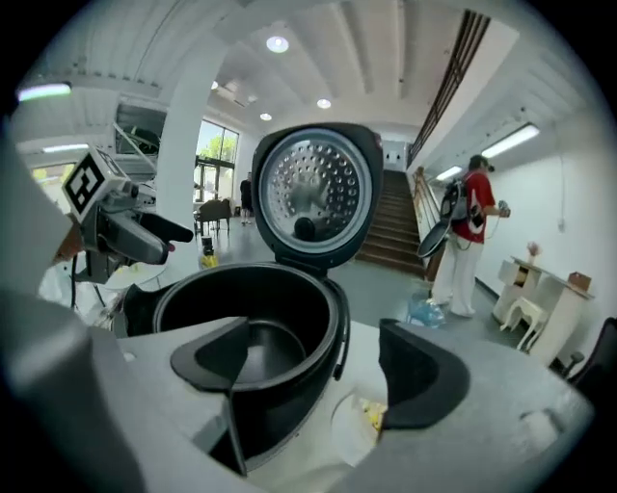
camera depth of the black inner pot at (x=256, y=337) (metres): 0.205
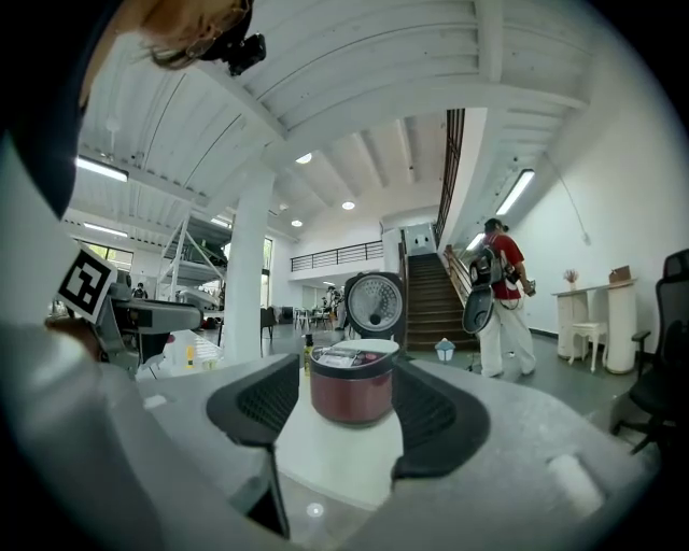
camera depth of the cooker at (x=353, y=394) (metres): 0.306
